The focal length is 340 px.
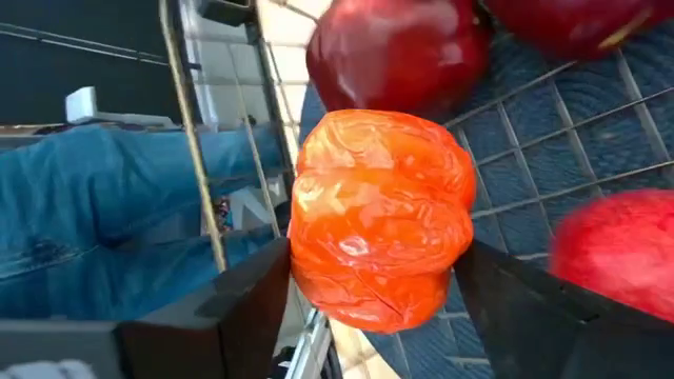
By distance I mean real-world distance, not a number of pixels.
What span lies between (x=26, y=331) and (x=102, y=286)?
2.112ft

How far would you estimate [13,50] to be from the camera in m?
1.51

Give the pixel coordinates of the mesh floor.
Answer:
(548,158)

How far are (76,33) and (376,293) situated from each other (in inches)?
88.66

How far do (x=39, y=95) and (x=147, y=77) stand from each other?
1.734ft

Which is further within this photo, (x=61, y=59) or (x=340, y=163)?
(x=61, y=59)

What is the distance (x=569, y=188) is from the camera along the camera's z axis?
169 mm

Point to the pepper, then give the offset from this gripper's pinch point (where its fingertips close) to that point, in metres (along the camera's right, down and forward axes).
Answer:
(380, 215), offset (0.000, -0.013, -0.024)

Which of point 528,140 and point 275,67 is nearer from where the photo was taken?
point 528,140

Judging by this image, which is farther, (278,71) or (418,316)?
(278,71)

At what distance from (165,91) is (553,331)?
90.53 inches

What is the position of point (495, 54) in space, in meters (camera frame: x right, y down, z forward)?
(0.087, -0.076, 0.187)

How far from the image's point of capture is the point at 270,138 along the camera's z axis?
0.34m

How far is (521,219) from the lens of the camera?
0.19 metres

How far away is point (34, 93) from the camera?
60.33 inches

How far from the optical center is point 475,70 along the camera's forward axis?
164 mm

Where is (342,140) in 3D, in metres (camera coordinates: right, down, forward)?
(0.001, -0.014, 0.095)

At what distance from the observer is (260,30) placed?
1.091 feet

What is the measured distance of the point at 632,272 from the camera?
106 millimetres
